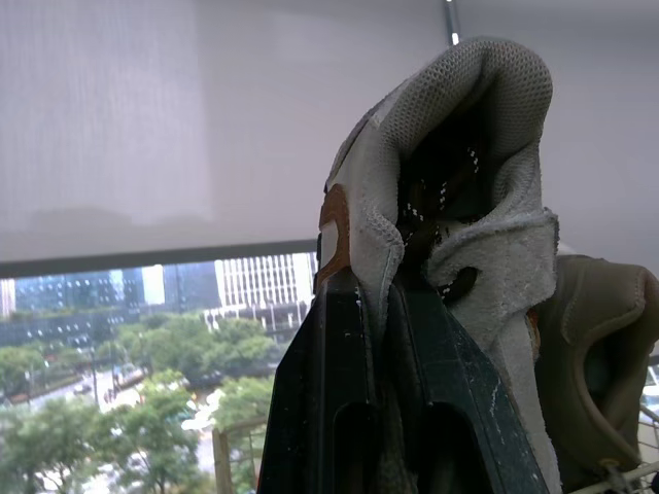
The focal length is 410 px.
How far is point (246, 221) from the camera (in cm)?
86.7
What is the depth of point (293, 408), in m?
0.064
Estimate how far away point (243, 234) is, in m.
0.863
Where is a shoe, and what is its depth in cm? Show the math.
Location: (434, 184)
Edge pixels: (320, 268), (554, 265)
Size in pixels = sqrt((554 - 320)^2 + (268 - 265)^2) = 234 px
Actual size ≈ 5.5 cm
Distance = focal length * actual size / size in pixels = 410 * 5.5 / 234 = 9.6 cm
